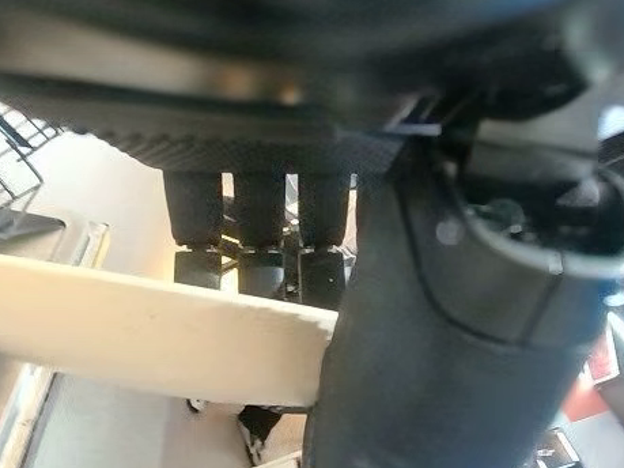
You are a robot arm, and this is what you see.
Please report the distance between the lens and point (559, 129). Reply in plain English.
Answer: Point (559, 129) is at a depth of 5.1 cm.
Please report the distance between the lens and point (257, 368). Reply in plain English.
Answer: Point (257, 368) is at a depth of 9.4 cm.
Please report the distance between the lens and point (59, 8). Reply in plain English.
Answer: Point (59, 8) is at a depth of 4.5 cm.
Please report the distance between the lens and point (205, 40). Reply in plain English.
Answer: Point (205, 40) is at a depth of 4.7 cm.
